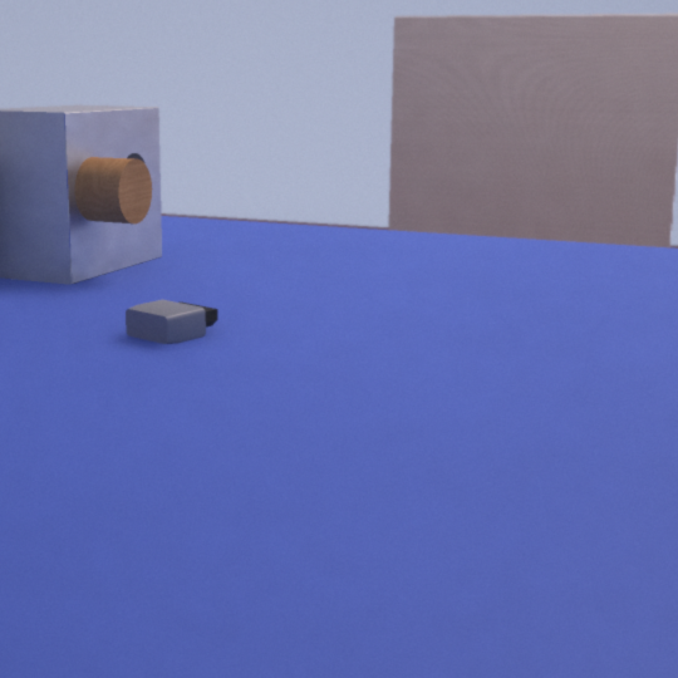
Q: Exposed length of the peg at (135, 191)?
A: 26 mm
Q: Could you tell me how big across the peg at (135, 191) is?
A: 33 mm
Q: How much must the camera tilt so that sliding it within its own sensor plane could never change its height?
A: 76 degrees
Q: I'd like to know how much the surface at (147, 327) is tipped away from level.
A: 90 degrees
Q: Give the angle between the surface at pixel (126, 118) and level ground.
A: 90 degrees
